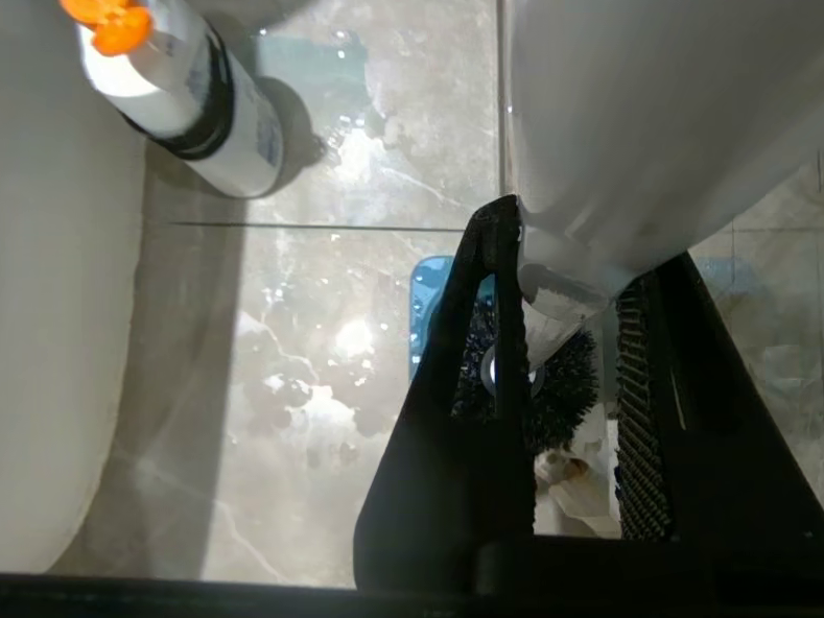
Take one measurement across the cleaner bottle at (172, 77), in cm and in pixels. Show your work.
True size ≈ 7.8 cm
Edge pixels: (128, 121), (218, 34)
Size in the image = sqrt((218 - 128)^2 + (121 - 34)^2) = 125 px
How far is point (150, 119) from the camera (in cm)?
38.4
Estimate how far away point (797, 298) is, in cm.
60.0
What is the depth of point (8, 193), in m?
0.39
